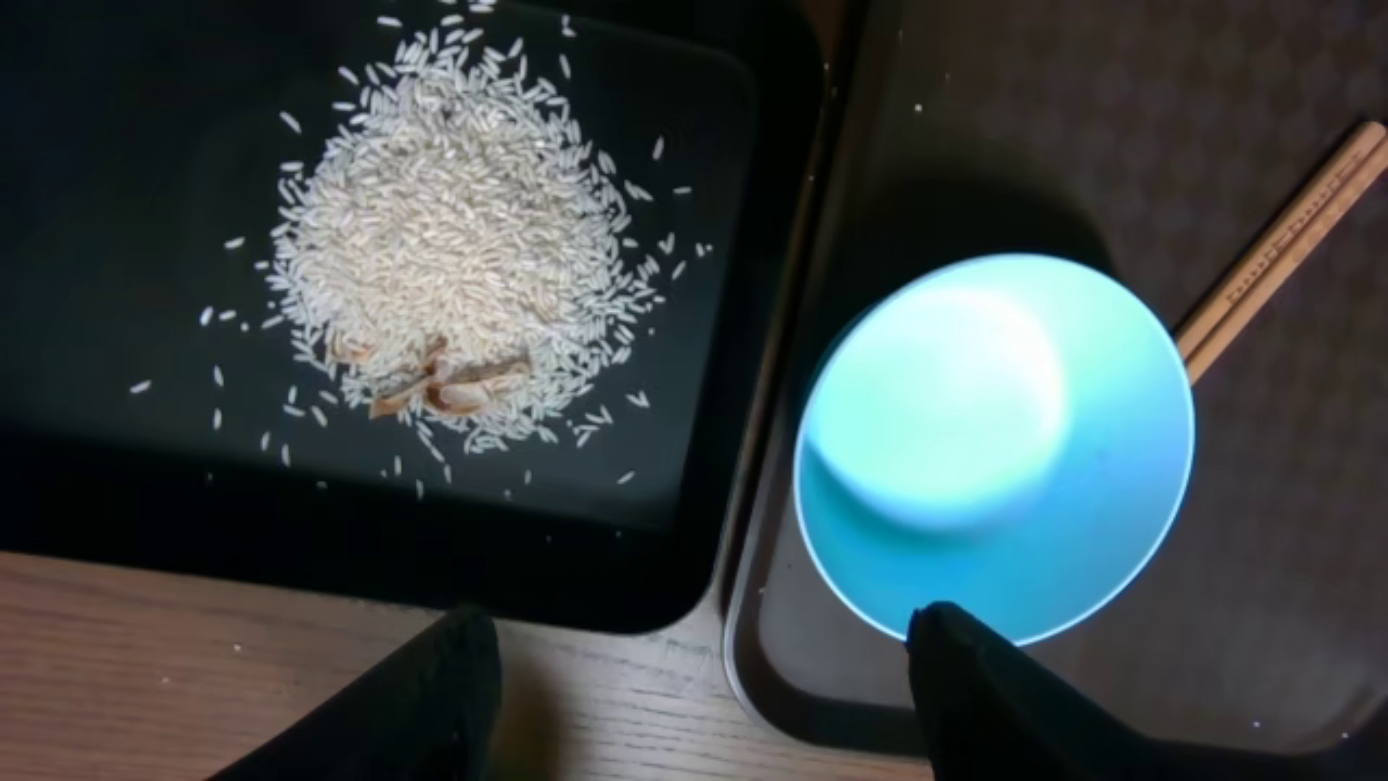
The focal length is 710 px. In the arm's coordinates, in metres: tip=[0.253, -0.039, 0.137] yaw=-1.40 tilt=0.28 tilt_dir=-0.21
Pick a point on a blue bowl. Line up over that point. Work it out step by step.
Blue bowl: at (994, 441)
Going straight down, the gripper lands at: (651, 407)
Gap right in the image: about 0.122 m
Gap up in the image: about -0.013 m
Image right, in the arm's axes = (cos(yaw), sin(yaw)) = (cos(-1.40), sin(-1.40)) = (0.170, -0.985)
Image up, in the arm's axes = (-sin(yaw), cos(yaw)) = (0.985, 0.170)
Move = gap right * image right + gap up * image up = 0.122 * (0.170, -0.985) + (-0.013) * (0.985, 0.170) = (0.008, -0.122) m
Target = tip + move = (0.253, -0.039) + (0.008, -0.122) = (0.261, -0.161) m
Distance to move = sqrt(0.008^2 + (-0.122)^2) = 0.122 m
Already lined up (within 0.02 m)? 0.122 >= 0.02, so no
